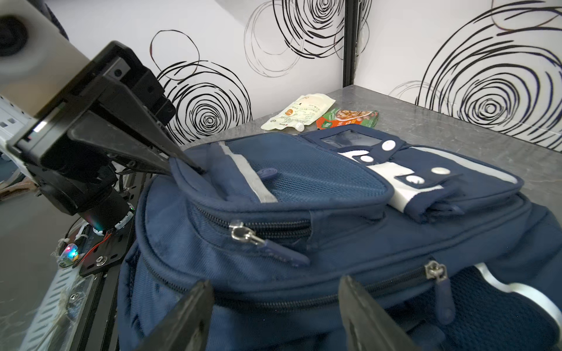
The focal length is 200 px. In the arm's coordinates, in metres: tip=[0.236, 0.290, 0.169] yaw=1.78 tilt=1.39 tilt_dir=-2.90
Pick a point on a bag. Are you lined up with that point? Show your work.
Bag: pixel (284, 221)
Going straight down, the gripper lands at: (274, 291)
Error right in the image ≈ 0.008 m
Error up in the image ≈ 0.025 m
Image right, in the arm's axes = (cos(yaw), sin(yaw)) = (cos(1.78), sin(1.78)) = (-0.208, 0.978)
Image up, in the arm's axes = (-sin(yaw), cos(yaw)) = (-0.978, -0.208)
Move = error right · image right + error up · image up = 0.008 · (-0.208, 0.978) + 0.025 · (-0.978, -0.208) = (-0.026, 0.003) m
Goal = tip + move = (0.236, 0.290) + (-0.026, 0.003) = (0.210, 0.293) m
Length of the move = √((-0.026)² + 0.003²) = 0.026 m
Lined up (within 0.02 m)? 0.026 ≥ 0.02, so no
